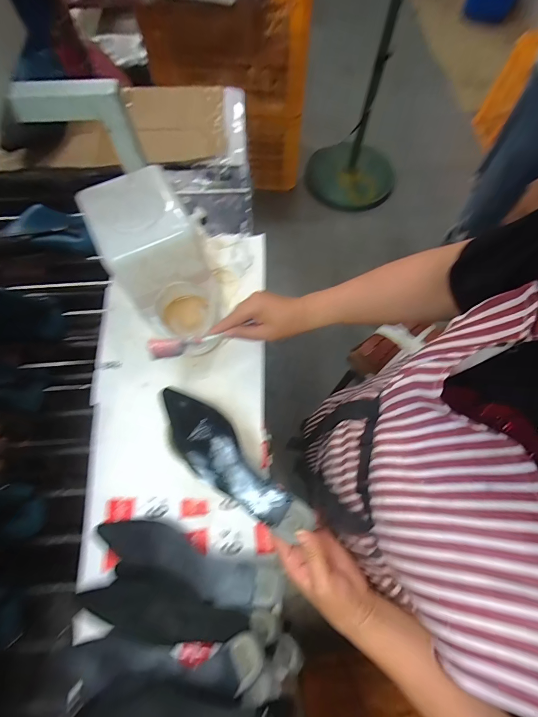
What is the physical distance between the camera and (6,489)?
466 mm

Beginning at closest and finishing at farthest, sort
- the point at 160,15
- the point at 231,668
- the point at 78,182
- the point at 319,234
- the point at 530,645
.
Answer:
the point at 530,645, the point at 231,668, the point at 78,182, the point at 160,15, the point at 319,234

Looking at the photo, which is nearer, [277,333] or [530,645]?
[530,645]

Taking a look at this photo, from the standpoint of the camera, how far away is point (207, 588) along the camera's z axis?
0.41 metres

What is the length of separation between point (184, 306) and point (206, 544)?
358 mm

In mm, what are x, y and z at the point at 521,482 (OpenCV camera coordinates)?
(141, 70, 178)

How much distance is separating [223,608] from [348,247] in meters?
1.65

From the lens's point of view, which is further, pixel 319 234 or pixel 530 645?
pixel 319 234

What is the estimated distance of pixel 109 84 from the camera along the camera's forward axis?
0.39 m

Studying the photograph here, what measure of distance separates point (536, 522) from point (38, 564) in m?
0.60

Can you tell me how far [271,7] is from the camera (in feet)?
3.48

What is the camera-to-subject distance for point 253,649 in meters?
0.38

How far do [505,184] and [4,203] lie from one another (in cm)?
114.4

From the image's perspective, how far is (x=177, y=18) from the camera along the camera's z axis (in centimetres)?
107.6

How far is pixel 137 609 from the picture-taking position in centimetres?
40.9

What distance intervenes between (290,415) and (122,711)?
91.0cm

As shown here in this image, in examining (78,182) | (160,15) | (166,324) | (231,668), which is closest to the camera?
(231,668)

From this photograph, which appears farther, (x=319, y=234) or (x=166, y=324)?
(x=319, y=234)

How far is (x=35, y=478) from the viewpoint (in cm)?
49.0

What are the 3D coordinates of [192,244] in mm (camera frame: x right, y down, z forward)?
(-112, -166, 464)

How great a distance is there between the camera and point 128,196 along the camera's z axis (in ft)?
1.48

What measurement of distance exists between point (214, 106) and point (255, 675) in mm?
1108

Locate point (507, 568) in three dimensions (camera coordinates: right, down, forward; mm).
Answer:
(131, 115, 174)
